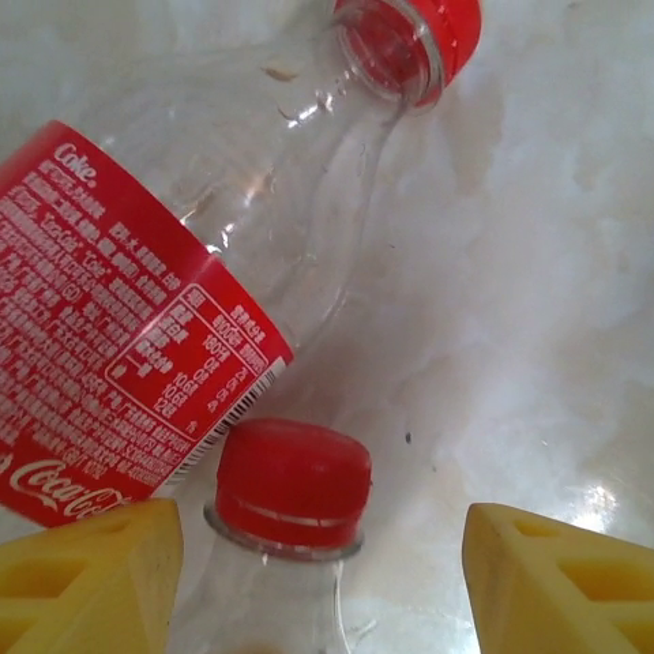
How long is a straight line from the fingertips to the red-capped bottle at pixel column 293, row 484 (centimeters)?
0.9 centimeters.

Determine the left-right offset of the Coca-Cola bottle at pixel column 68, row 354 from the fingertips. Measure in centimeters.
Left by 3.5 centimeters.

